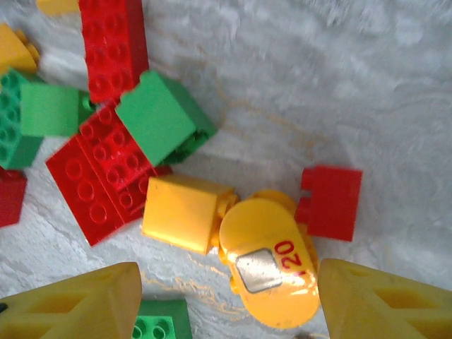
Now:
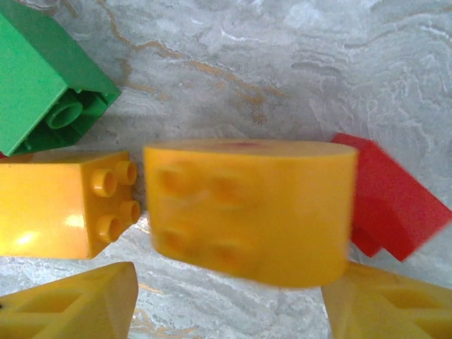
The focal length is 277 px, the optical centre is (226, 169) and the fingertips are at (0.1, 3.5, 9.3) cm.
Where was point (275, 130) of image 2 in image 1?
[321, 165]
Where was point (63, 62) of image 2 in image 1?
[192, 113]
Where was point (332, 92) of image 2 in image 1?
[364, 143]
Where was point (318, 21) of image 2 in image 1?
[356, 94]
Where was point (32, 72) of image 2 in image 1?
[175, 117]
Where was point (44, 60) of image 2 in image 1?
[184, 111]
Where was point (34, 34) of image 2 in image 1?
[178, 95]
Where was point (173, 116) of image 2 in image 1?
[250, 149]
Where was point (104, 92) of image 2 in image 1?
[209, 132]
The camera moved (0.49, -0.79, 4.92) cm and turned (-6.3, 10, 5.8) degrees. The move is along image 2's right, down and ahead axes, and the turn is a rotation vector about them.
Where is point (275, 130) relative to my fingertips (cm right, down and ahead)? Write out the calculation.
In image 1: (321, 165)
Lens distortion: small
Corrected for the turn = (321, 165) rotated by (6.3, -10, -5.8) degrees = (268, 128)
Shift in x = 268 − 275 = -7 px, too small to triangulate
Estimated depth ≈ 10.4 cm
Right of the camera = (x − centre x) × depth ÷ focal length = (275 − 226) × 10.4 ÷ 277 = 1.8 cm
Down from the camera = (y − centre y) × depth ÷ focal length = (130 − 169) × 10.4 ÷ 277 = -1.5 cm
Offset = (right, down, depth) − fingertips = (1.8, -1.5, 10.4) − (0.1, 3.5, 9.3) = (1.7, -5.0, 1.1) cm
Between the fingers? no
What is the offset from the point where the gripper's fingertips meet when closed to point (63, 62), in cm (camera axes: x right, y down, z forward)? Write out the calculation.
In image 1: (192, 113)
Lens distortion: small
Corrected for the turn = (192, 113) rotated by (6.3, -10, -5.8) degrees = (132, 84)
Shift in x = 132 − 63 = 69 px
Pixels from centre = 132 − 226 = -94 px
Depth = (focal length × move right − pixels from centre × move ahead) ÷ shift = (277 × 0.49 − (-94) × 4.92) ÷ 69 = (135.73 − (-462.48)) ÷ 69 = 598.21 ÷ 69 = 8.7 cm
Right of the camera = (x − centre x) × depth ÷ focal length = (63 − 226) × 8.7 ÷ 277 = -5.1 cm
Down from the camera = (y − centre y) × depth ÷ focal length = (62 − 169) × 8.7 ÷ 277 = -3.4 cm
Offset = (right, down, depth) − fingertips = (-5.1, -3.4, 8.7) − (0.1, 3.5, 9.3) = (-5.2, -6.9, -0.6) cm
Between the fingers? no
